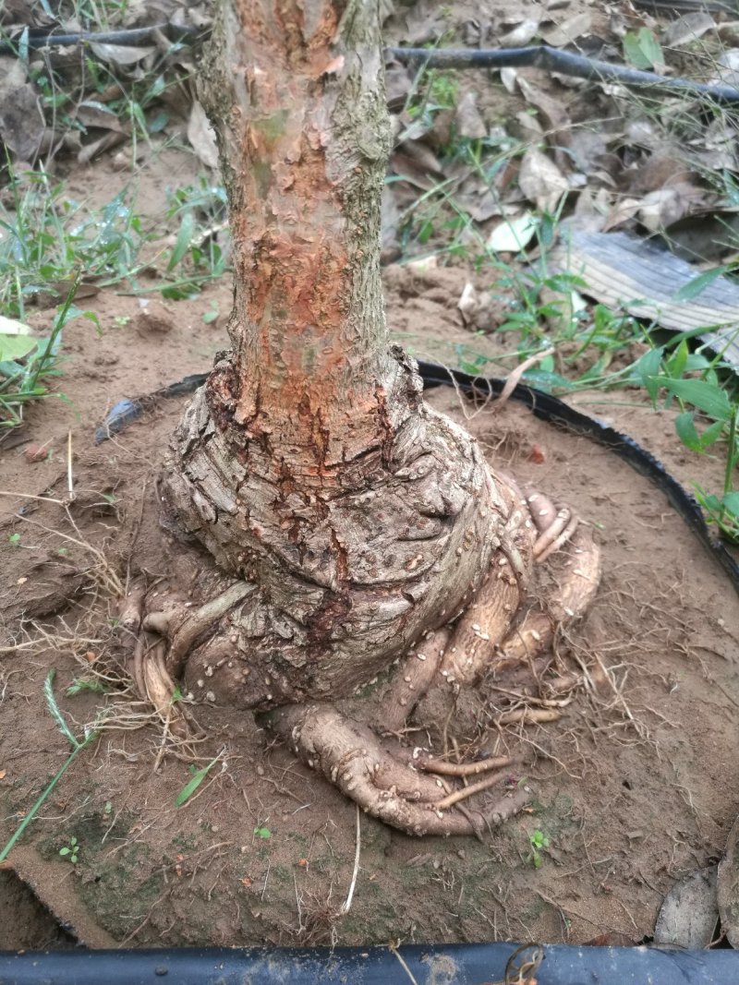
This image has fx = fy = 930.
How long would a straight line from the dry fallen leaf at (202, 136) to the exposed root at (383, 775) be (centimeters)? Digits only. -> 67.2
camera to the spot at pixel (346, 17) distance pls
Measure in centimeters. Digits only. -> 33.7
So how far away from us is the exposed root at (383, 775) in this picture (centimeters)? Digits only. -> 44.0
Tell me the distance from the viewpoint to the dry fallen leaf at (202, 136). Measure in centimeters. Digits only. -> 88.6
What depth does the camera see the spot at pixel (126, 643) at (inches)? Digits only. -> 18.4
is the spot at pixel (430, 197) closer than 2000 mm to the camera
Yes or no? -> yes
